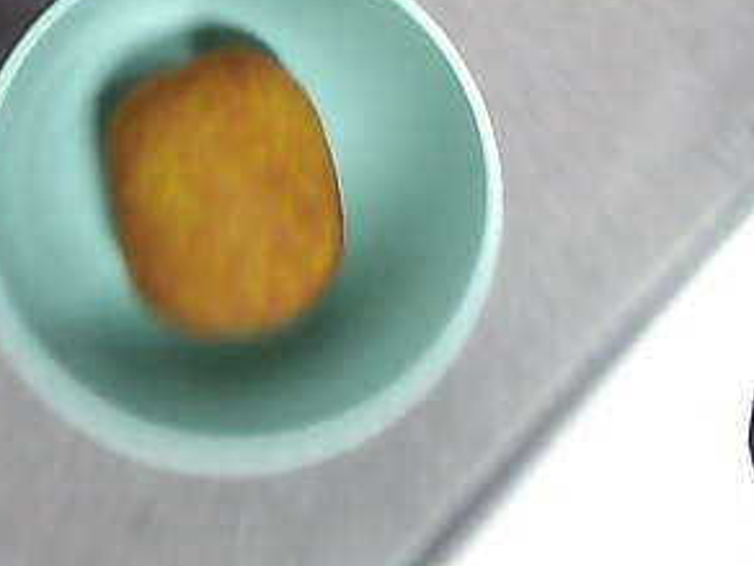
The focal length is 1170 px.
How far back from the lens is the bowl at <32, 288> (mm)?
270 mm
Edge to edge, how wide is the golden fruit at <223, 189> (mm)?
55 mm
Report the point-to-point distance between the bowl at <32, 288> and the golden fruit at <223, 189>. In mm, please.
49 mm
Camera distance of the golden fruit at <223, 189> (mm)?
273 mm
